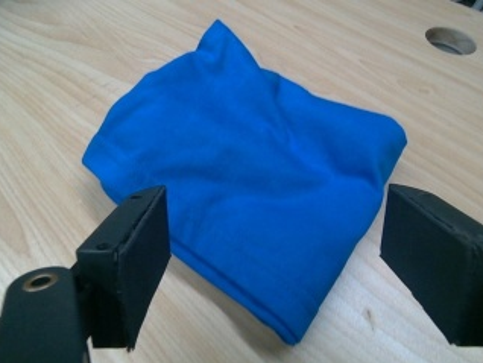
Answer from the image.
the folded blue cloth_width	6.1 in.
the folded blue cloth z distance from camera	7.4 in.
